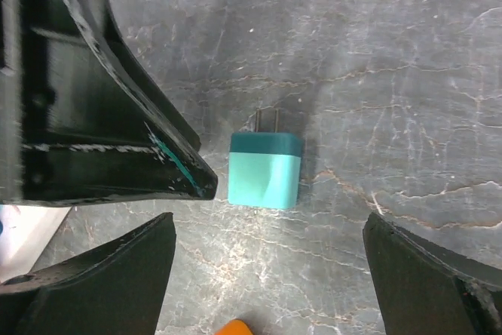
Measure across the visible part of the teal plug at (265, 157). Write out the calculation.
Physical span ≈ 4.3 cm
Opposite edges: (229, 154), (300, 161)
Span in pixels = √((300 - 229)² + (161 - 154)²) = 71 px
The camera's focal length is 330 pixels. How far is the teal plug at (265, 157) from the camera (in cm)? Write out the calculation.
Distance = focal length · physical span / span in pixels = 330 · 4.3 / 71 = 20.0 cm
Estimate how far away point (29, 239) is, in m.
0.26
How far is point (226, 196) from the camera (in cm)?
23.0
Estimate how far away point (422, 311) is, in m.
0.09
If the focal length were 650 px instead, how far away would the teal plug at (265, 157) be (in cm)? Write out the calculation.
Distance = focal length · physical span / span in pixels = 650 · 4.3 / 71 = 39.4 cm
